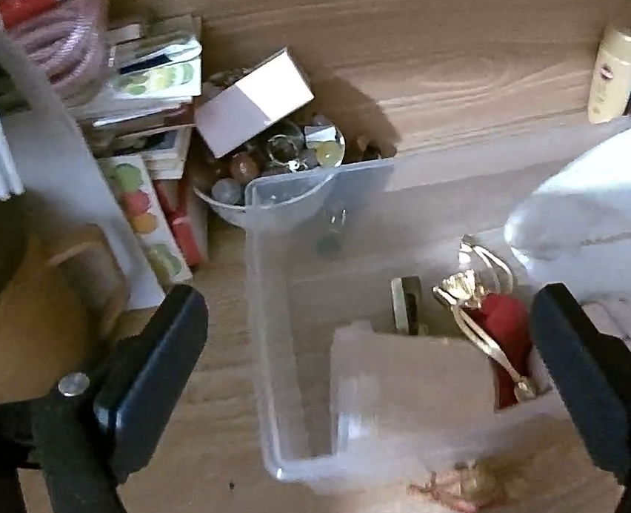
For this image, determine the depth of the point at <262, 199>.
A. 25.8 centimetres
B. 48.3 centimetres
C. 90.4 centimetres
A.
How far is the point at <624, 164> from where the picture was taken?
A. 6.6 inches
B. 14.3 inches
A.
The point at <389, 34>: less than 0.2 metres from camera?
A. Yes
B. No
B.
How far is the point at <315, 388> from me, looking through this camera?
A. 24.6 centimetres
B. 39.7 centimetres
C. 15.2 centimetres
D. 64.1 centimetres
A.
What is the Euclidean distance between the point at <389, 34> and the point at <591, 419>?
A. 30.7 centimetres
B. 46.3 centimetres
A.
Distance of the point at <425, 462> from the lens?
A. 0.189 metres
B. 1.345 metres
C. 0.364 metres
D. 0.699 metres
A.
